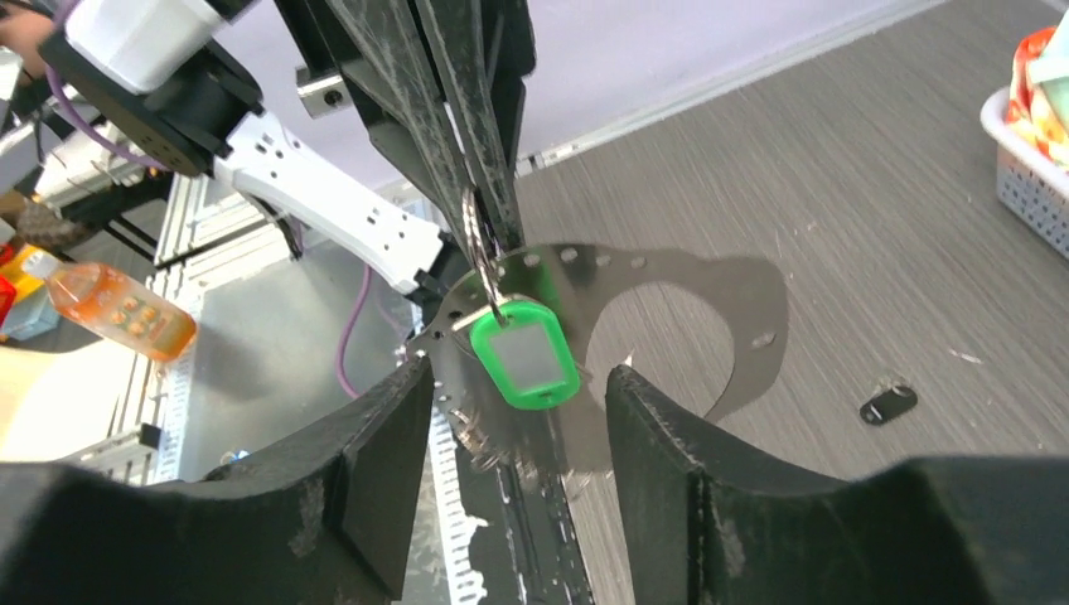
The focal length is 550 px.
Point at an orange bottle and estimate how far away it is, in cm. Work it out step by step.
Pixel: (101, 299)
Opposite edges: (92, 331), (122, 274)
Size in the image = sqrt((122 - 92)**2 + (331 - 274)**2) = 64 px
Real size ~ 7.8 cm
Distance from the camera = focal length * real size / size in the image = 550 * 7.8 / 64 = 67.0 cm
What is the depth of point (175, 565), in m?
0.047
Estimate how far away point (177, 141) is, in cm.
41.3
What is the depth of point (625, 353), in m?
0.570
